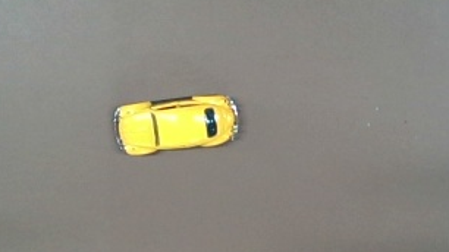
With the gripper opened to 2.5 cm, will the car located at 176,126 fit between the fingers? True or false? Answer: False.
From the image, estimate how long the car located at 176,126 really is. In centimeters, please. Answer: 11.1 cm.
